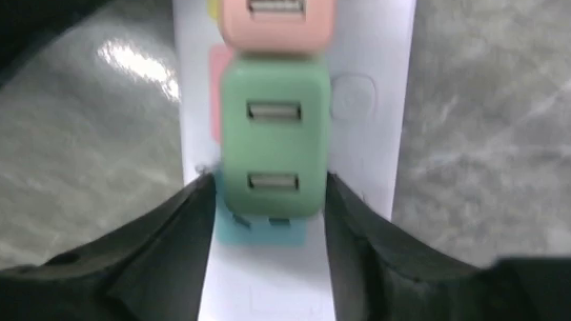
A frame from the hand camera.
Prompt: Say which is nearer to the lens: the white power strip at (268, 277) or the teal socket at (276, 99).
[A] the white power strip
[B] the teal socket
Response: [B]

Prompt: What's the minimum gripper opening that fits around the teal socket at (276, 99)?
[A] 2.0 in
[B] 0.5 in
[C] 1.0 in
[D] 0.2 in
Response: [C]

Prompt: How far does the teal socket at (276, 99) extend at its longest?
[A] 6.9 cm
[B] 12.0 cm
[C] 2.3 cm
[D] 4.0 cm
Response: [D]

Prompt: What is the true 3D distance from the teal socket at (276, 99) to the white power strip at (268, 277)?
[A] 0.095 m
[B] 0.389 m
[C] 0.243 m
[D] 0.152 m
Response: [A]

